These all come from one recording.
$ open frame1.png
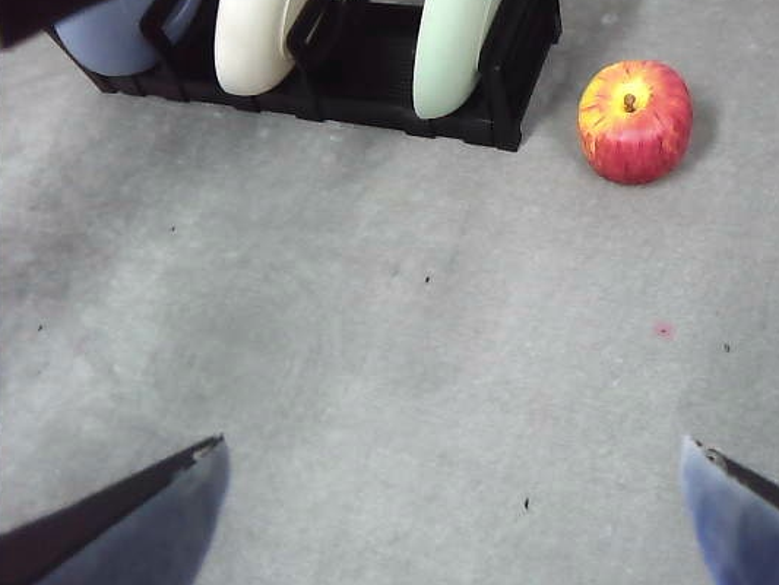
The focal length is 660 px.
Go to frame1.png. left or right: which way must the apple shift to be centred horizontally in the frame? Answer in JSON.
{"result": "left"}
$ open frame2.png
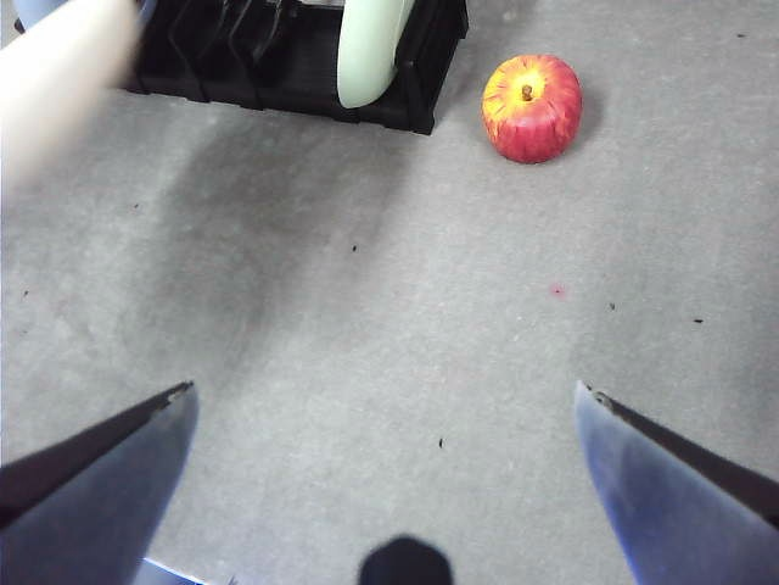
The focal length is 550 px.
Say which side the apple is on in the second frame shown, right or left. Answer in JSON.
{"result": "right"}
